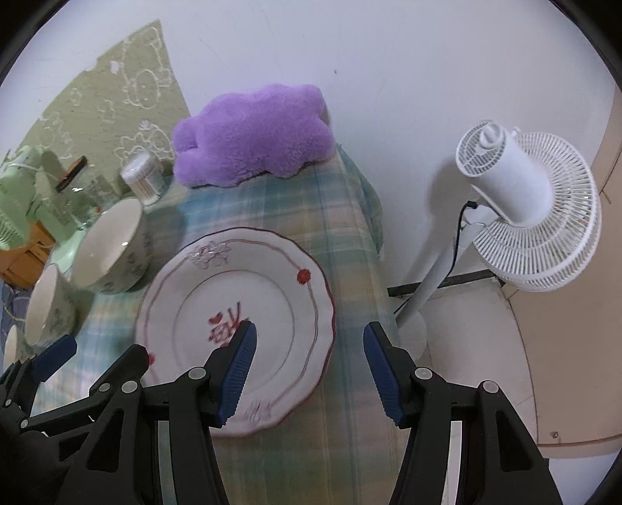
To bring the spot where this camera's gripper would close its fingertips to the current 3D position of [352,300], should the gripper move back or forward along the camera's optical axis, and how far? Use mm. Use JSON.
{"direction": "forward", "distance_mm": 67}

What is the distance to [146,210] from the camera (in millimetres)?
309

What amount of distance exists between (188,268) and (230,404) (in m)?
0.17

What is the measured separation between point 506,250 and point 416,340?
606mm

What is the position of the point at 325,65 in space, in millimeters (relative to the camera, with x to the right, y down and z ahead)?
(24, -279, 245)

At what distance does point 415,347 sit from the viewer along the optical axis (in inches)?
31.01

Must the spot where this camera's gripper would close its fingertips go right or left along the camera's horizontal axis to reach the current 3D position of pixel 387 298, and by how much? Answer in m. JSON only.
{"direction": "right", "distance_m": 0.067}

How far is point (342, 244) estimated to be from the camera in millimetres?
227

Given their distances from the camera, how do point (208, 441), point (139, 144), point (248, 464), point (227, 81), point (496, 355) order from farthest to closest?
point (496, 355), point (139, 144), point (227, 81), point (248, 464), point (208, 441)

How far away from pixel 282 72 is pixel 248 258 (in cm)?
26.6

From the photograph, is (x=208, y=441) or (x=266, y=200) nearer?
(x=208, y=441)

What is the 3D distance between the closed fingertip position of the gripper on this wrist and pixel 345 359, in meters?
0.06

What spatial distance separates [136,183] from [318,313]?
33.0cm

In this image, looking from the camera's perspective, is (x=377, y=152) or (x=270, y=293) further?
(x=377, y=152)

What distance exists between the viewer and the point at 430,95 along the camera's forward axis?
0.28 m

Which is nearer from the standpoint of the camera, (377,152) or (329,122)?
(329,122)

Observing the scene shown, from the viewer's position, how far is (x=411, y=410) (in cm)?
6.3

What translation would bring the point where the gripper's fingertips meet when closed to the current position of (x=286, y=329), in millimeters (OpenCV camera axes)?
(-19, 13, 52)

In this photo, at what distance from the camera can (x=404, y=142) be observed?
0.36 m

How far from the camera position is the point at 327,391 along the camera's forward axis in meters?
0.16

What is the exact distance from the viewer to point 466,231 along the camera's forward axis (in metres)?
0.33

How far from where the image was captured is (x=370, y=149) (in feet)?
1.23

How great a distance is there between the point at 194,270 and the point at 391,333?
184 millimetres

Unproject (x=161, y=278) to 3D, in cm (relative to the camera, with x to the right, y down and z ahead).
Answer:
(-13.9, 1.2, 19.5)

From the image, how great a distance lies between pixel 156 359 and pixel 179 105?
345 millimetres

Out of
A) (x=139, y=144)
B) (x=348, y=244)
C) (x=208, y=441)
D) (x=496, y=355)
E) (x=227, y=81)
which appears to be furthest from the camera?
(x=496, y=355)

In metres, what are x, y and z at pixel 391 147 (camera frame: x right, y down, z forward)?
(0.147, -0.211, 0.371)
